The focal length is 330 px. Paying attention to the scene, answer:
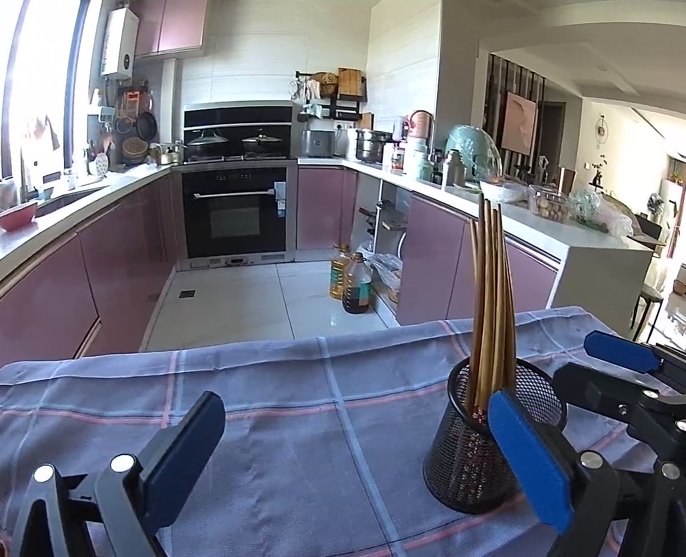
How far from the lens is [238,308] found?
73.43 inches

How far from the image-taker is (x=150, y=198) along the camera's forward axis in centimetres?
162.3

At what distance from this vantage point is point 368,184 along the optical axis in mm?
1953

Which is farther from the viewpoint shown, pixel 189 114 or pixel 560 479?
pixel 189 114

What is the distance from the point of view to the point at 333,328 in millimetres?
1753

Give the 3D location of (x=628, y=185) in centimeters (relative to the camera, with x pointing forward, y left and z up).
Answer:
(354.2, -444.2, 156.4)

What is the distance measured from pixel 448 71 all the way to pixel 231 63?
176.0 cm

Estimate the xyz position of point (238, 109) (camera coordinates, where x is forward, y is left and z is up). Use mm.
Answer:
(2276, 832, 1354)

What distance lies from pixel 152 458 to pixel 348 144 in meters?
2.684

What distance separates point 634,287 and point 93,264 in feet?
6.043

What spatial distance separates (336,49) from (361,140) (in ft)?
3.725

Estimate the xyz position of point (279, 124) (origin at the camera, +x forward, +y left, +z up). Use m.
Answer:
(2.379, 0.510, 1.231)

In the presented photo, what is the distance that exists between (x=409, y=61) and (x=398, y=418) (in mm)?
2231

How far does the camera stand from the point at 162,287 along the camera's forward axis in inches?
71.93

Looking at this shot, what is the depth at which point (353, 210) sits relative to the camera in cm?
224.7

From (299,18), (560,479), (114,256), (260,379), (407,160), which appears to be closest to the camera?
(560,479)

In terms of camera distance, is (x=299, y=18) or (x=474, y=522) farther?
(x=299, y=18)

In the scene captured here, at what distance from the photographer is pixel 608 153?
3.441 metres

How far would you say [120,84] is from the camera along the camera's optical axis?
1.767 meters

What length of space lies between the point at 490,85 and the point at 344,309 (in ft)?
9.714

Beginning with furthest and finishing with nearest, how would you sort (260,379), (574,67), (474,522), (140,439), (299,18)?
(574,67) > (299,18) > (260,379) > (140,439) > (474,522)

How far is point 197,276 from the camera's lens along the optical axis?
7.228 ft

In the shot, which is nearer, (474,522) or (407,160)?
(474,522)
